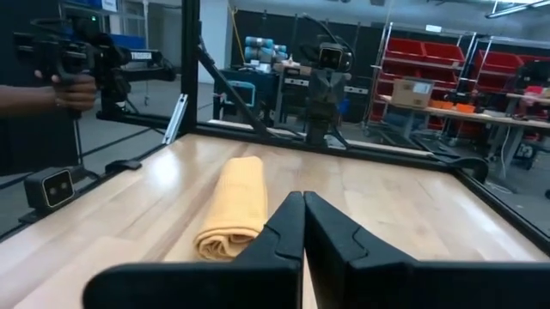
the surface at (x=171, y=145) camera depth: 0.661 meters
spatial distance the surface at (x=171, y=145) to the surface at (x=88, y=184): 0.230 meters
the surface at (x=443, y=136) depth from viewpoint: 3.589 meters
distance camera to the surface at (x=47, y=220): 0.361 meters
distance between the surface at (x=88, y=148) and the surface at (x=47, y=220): 2.510 meters
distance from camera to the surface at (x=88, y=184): 0.450 meters
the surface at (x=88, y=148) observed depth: 2.459 meters
